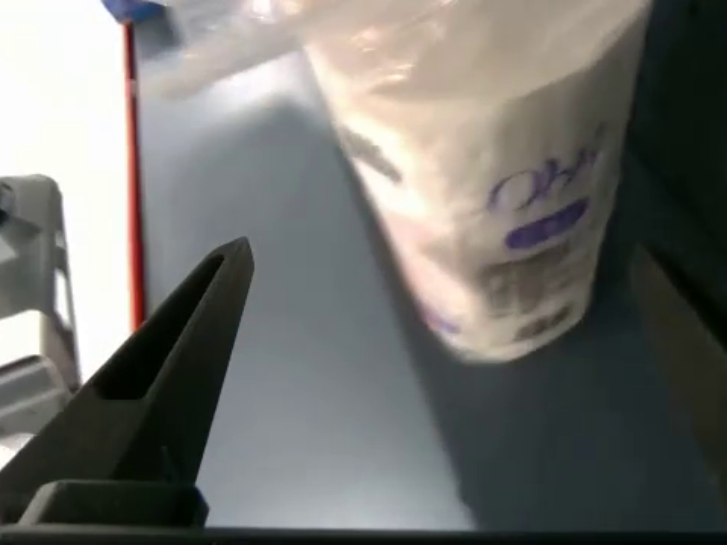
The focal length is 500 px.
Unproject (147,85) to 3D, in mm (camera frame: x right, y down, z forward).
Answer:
(-184, -162, 448)

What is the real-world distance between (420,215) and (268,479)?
6.17 inches

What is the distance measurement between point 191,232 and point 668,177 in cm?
28.2

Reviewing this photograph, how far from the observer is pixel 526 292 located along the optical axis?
0.174 m

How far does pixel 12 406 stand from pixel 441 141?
490 millimetres

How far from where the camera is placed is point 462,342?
0.221 meters

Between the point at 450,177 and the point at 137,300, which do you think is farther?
the point at 137,300

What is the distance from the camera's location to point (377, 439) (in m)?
0.228

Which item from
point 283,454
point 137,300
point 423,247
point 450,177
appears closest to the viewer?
point 450,177

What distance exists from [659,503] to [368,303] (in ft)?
0.508

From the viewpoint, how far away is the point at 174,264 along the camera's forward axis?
32.5 centimetres

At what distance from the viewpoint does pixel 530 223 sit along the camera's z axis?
0.456ft

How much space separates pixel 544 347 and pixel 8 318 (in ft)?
1.579

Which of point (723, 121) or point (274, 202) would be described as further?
point (274, 202)

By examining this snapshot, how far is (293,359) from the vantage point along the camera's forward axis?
26.3cm

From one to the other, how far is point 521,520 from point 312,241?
0.598 feet

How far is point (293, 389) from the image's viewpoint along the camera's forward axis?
0.255 metres

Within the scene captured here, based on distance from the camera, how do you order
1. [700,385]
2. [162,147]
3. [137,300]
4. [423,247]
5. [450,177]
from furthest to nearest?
[162,147] → [137,300] → [423,247] → [450,177] → [700,385]

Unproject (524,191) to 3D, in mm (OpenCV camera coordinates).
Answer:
(42, -21, 127)

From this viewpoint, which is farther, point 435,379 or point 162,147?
point 162,147

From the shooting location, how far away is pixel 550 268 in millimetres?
164

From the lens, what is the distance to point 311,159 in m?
0.336

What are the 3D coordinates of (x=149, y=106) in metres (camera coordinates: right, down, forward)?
(-0.175, -0.137, 0.430)
